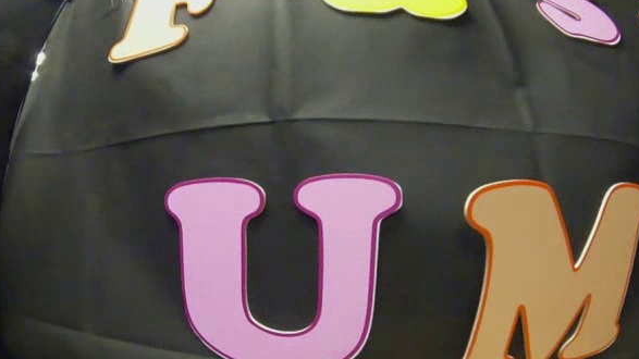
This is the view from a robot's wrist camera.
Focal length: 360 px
- the spot at 53,339 observed depth: 418 millimeters
- the spot at 291,103 distance from the spot at 53,339: 615 millimeters
- the spot at 407,277 range from camera: 373 millimeters
